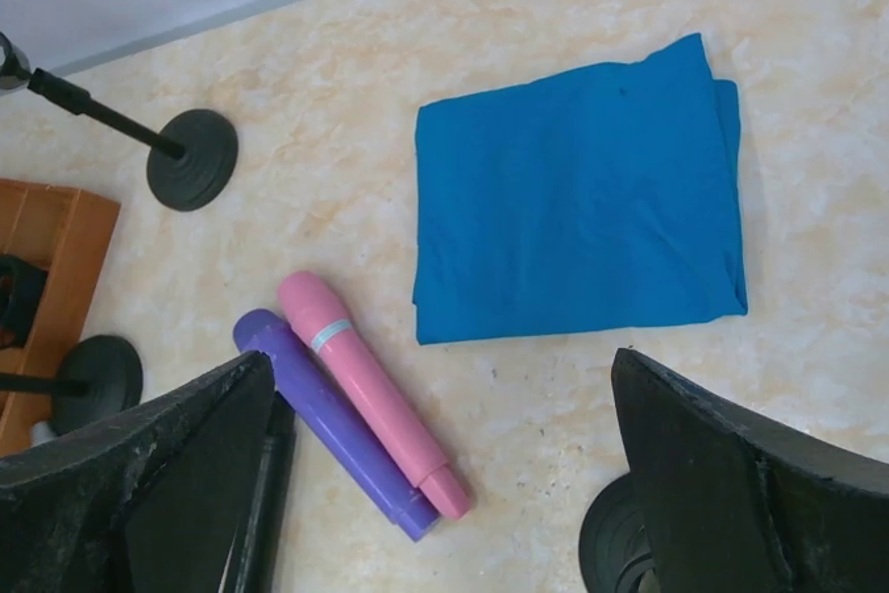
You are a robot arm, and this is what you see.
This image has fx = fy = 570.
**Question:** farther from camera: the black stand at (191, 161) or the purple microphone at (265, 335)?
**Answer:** the black stand

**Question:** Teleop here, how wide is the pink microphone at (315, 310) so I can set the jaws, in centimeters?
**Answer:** 3 centimeters

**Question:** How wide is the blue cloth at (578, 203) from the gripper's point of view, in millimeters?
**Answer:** 235 millimeters

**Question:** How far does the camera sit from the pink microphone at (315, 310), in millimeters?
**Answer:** 460 millimeters

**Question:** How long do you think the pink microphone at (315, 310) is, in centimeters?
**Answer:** 23 centimeters

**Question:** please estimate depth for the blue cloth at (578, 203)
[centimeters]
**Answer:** 42 centimeters

